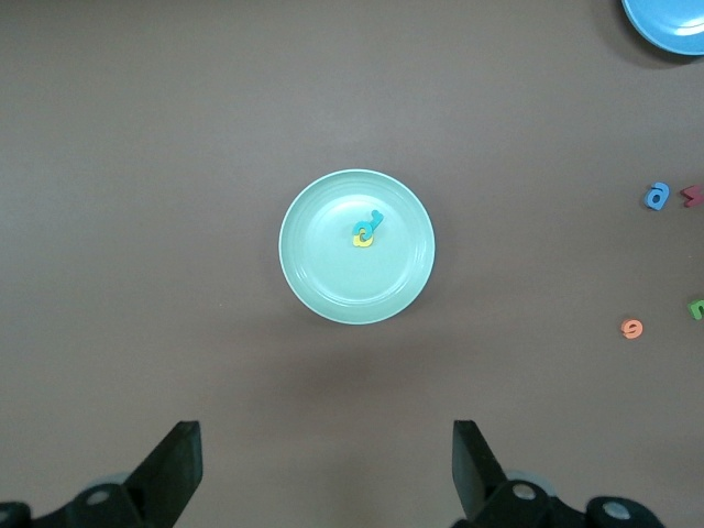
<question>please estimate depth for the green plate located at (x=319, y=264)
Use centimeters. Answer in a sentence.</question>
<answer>It's roughly 55.8 cm from the lens.</answer>
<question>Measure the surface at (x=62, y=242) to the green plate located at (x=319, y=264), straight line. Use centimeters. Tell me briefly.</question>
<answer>Straight line: 34.5 cm.</answer>
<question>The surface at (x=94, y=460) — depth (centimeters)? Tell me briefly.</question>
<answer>Maybe 60.6 cm.</answer>
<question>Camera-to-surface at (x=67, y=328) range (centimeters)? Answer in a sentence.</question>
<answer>It's 57.9 cm away.</answer>
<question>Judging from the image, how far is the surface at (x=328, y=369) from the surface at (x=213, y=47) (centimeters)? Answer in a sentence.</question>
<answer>I get 44.1 cm.</answer>
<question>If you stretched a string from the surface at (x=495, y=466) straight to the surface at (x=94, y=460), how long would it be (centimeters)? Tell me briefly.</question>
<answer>Close to 67.7 cm.</answer>
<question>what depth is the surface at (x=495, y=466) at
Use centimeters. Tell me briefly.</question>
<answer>Around 11.8 cm.</answer>
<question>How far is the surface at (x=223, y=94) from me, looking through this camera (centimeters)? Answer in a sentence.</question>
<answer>It's roughly 53.7 cm from the lens.</answer>
